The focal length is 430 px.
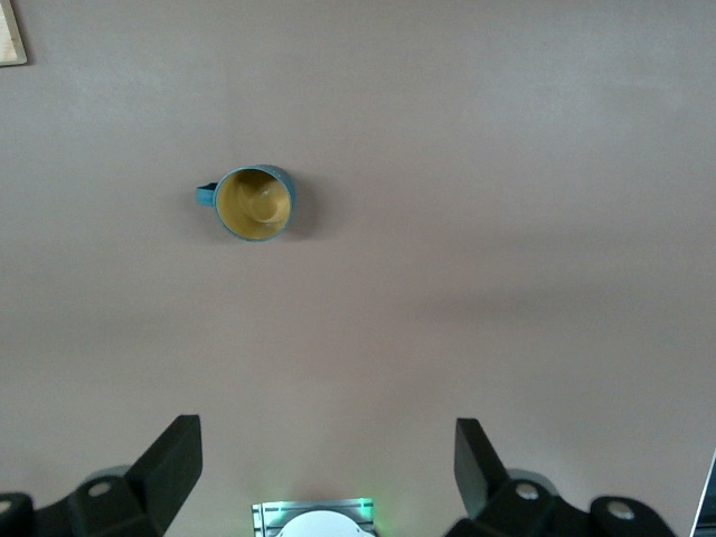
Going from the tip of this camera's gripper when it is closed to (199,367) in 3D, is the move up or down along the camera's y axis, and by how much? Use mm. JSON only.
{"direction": "down", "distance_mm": 80}

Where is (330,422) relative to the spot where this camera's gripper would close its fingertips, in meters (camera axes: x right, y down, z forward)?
(-0.035, 0.173, 0.496)

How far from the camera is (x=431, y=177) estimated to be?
560mm

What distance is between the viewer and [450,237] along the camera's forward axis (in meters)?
0.585

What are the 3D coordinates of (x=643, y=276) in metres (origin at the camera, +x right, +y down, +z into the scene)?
(0.407, 0.010, 0.618)

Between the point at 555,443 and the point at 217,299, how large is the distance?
574mm

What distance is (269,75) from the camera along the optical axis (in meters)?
0.514

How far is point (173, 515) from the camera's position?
0.424 feet

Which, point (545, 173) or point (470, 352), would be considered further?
point (470, 352)

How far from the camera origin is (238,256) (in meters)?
0.577

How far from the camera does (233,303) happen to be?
59.6cm

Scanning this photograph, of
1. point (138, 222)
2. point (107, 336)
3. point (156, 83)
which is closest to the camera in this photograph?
point (156, 83)

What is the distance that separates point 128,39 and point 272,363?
444 mm

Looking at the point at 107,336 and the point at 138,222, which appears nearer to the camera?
the point at 138,222

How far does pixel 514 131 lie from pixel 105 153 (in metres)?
0.511

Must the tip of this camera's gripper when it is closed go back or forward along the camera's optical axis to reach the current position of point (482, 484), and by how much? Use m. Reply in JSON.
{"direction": "back", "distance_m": 0.049}

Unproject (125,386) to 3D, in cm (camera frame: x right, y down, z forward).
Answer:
(-34.1, 16.9, 62.3)

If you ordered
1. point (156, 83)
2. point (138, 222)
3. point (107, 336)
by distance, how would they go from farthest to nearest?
1. point (107, 336)
2. point (138, 222)
3. point (156, 83)

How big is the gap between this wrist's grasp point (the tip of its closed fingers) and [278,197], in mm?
432

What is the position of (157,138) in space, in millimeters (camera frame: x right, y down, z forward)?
(-250, -162, 528)

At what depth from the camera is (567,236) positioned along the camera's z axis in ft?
1.946

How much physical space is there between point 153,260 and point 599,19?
633 millimetres

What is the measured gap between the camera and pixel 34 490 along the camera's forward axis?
0.666m

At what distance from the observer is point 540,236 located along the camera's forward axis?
0.592 metres

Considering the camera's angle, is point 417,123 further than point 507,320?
No

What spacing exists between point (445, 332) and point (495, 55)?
369 mm

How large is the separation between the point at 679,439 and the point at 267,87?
830mm
